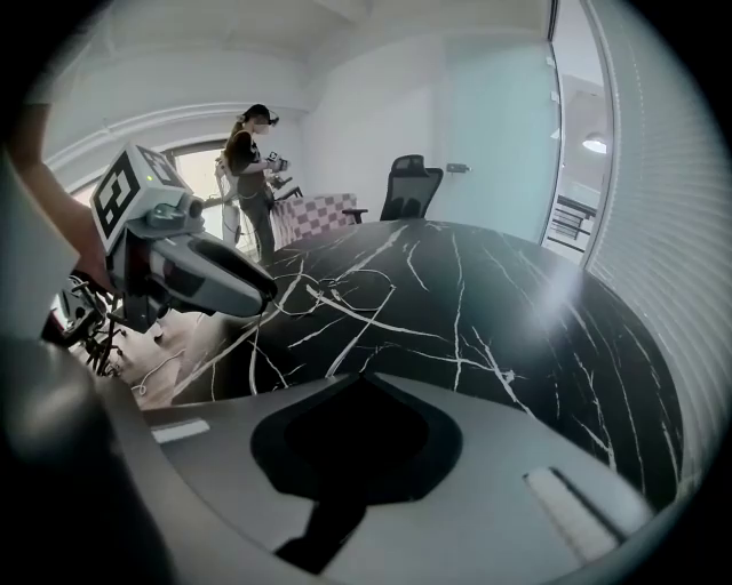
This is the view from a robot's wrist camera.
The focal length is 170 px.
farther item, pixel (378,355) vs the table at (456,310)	The table at (456,310).
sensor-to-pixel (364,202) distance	199.7 cm.
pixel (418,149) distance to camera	134.5 cm.
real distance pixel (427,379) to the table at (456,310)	9.5 cm.
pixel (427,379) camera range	11.5 cm.
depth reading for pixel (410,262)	28.6 cm.
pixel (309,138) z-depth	204.5 cm.
